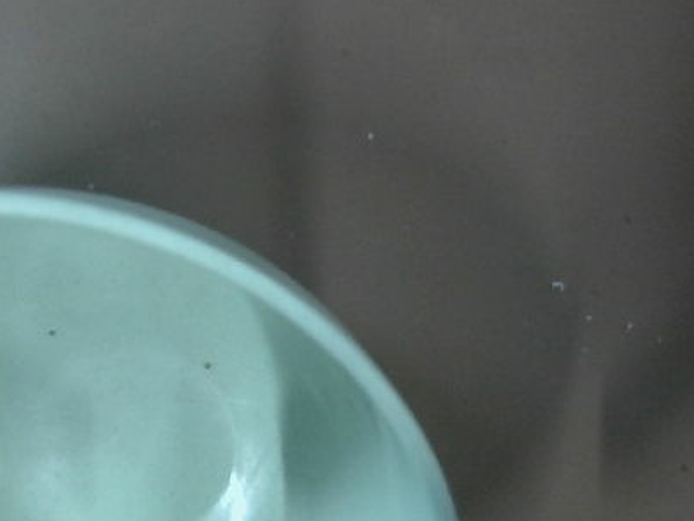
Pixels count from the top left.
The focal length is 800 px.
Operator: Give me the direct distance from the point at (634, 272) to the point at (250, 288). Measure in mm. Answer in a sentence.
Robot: The actual distance between the point at (634, 272) and the point at (250, 288) is close to 80 millimeters.
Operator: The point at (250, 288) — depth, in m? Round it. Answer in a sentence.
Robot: In camera coordinates, the point at (250, 288) has a depth of 0.15 meters.
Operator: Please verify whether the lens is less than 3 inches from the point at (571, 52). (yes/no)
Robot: no
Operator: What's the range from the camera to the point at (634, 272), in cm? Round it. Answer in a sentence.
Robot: Looking through the camera, the point at (634, 272) is about 17 centimeters away.
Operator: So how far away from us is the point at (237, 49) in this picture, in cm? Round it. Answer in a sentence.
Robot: Looking through the camera, the point at (237, 49) is about 15 centimeters away.
